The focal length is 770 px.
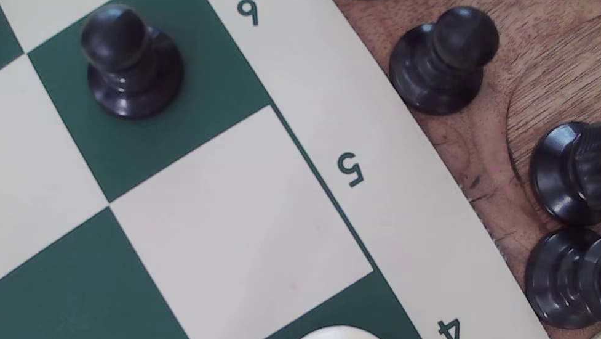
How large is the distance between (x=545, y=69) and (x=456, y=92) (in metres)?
0.02

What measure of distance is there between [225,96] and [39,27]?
0.04 metres

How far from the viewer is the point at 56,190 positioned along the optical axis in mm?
140

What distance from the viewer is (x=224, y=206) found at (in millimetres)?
141

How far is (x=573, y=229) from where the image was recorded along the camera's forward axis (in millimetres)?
143

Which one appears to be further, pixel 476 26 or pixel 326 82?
pixel 326 82

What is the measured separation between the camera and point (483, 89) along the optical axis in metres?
0.15

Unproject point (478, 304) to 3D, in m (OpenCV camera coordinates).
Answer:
(0.034, 0.026, 0.142)

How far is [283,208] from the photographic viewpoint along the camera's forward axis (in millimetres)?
142

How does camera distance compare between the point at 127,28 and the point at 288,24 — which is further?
the point at 288,24

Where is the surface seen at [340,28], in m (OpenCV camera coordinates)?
(0.008, -0.028, 0.148)

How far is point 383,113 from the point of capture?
146 mm

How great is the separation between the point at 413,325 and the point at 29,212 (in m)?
0.08

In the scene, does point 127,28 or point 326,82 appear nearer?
point 127,28

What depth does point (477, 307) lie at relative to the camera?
0.14 m

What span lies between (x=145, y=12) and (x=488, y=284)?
0.09 m

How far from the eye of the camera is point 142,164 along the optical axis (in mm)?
142

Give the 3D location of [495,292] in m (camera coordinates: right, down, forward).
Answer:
(0.038, 0.023, 0.142)

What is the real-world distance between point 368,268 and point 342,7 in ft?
0.17

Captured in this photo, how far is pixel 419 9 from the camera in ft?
0.49
